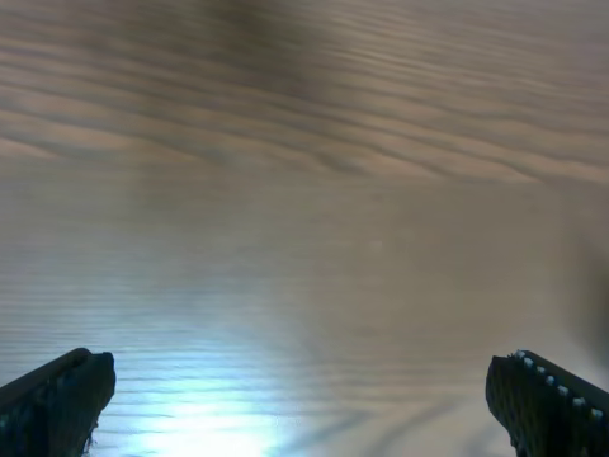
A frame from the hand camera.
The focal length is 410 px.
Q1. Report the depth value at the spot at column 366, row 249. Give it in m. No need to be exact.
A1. 0.31 m

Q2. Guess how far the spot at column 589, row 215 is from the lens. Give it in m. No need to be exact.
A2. 0.38 m

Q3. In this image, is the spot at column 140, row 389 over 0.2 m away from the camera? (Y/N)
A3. Y

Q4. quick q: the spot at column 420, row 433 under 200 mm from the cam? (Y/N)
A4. N

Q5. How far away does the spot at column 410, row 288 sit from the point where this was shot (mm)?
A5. 319 mm

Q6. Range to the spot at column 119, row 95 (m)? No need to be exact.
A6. 0.26 m

